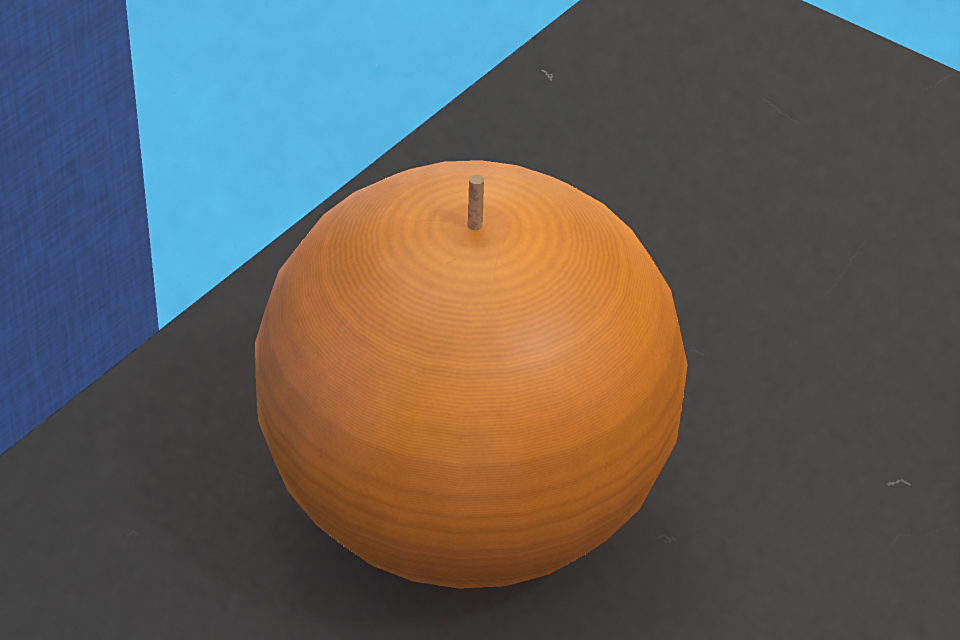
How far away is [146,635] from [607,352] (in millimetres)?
99

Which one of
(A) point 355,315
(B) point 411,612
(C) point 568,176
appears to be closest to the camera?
(A) point 355,315

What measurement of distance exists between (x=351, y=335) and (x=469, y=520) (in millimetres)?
36

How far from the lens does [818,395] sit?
0.46 m

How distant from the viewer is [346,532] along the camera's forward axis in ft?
1.28

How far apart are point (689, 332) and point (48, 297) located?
0.37 m

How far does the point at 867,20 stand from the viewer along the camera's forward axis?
1.81m

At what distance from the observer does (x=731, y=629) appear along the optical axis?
413mm

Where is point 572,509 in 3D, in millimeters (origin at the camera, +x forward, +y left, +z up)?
(382, -15, -31)

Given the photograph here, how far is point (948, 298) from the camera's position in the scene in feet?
1.56

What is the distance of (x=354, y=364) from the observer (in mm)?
375

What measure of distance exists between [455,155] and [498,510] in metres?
0.14

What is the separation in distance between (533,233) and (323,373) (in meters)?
0.04

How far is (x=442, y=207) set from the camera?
15.23 inches

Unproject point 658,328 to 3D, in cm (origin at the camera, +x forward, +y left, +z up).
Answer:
(38.9, -3.0, -0.1)

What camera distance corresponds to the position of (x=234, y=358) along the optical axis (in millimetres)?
458

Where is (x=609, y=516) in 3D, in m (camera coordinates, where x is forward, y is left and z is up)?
(0.390, -0.022, -0.033)

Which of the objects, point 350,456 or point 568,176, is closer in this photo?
point 350,456

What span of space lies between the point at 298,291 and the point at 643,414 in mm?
62

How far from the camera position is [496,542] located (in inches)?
15.06

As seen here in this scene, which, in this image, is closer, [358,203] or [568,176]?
[358,203]

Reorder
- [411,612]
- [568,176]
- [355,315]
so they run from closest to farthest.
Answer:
[355,315] → [411,612] → [568,176]

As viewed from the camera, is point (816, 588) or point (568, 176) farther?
point (568, 176)
